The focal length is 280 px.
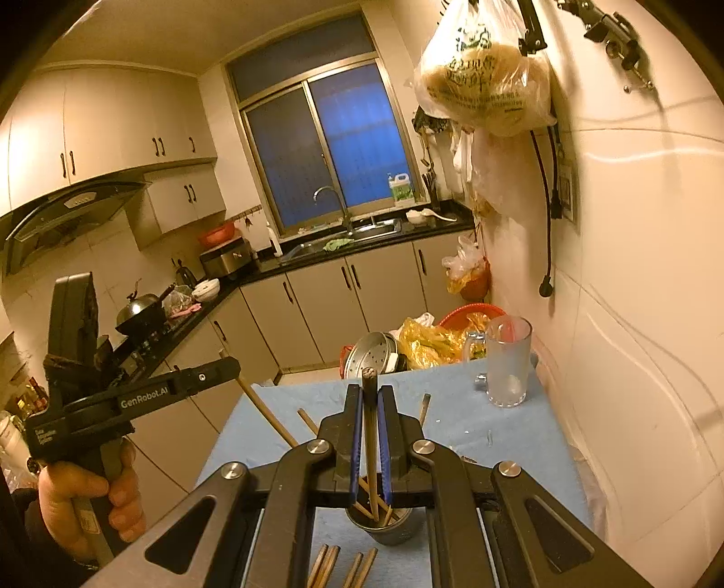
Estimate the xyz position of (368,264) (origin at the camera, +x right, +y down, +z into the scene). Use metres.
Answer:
(0.009, -0.290, 1.458)

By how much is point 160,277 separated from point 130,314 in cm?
62.3

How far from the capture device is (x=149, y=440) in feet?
2.588

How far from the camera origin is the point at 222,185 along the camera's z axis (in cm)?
178.9

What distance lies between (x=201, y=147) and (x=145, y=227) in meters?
0.747

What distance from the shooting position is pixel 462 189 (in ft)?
4.215

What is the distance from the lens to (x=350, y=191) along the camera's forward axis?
1871 mm

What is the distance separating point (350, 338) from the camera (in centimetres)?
173.1

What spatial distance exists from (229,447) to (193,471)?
0.806 metres

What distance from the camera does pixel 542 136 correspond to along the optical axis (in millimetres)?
372

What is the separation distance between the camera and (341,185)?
185.3 centimetres

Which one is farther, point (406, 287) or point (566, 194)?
point (406, 287)

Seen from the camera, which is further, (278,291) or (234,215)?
(234,215)

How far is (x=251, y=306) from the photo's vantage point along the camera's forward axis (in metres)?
1.676

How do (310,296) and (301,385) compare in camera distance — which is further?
(310,296)

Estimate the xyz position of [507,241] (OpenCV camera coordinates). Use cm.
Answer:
(48.1, -26.5, 83.4)

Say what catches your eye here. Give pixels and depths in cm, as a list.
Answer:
- cup (389, 526): 23.9 cm

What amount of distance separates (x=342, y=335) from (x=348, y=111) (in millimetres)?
1577
